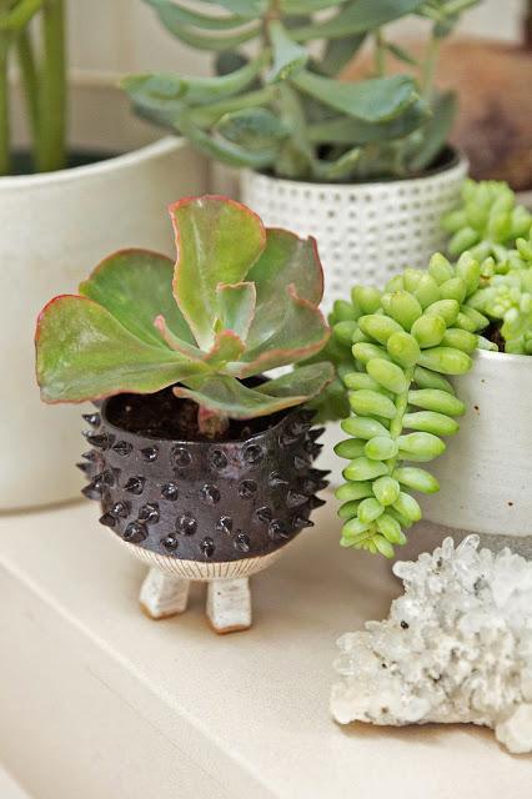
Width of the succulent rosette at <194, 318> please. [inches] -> Close to 4.4 in.
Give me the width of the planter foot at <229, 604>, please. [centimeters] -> Approximately 1.7 cm.
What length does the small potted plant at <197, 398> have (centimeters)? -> close to 16.8 cm
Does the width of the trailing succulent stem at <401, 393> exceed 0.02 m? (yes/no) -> yes
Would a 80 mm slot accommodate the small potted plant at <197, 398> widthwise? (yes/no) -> no
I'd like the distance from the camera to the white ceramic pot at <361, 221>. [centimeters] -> That's 81.8 cm.
